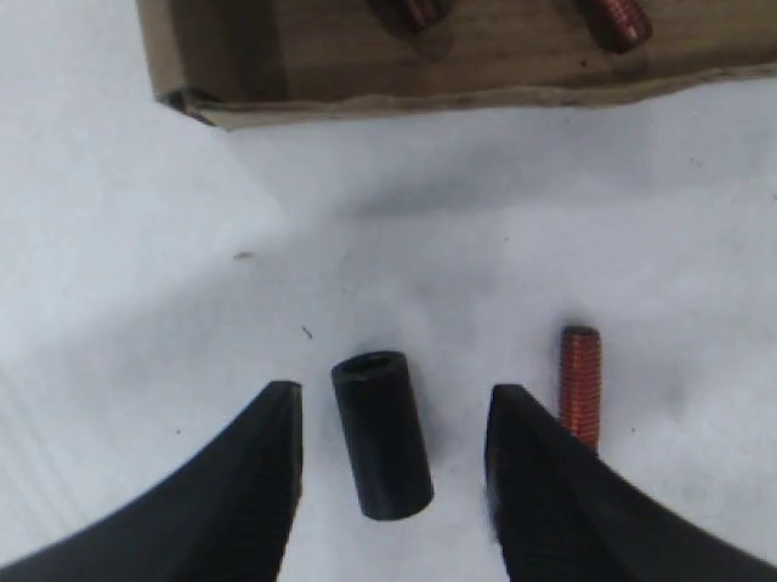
**Question:** What's the actual width across the black sleeve at <383, 431>?
**Answer:** About 18 mm

**Question:** I need the length of the black sleeve at <383, 431>.
**Answer:** About 39 mm

**Question:** Checking: how far is the black sleeve at <383, 431> from my camera right now?
**Answer:** About 135 mm

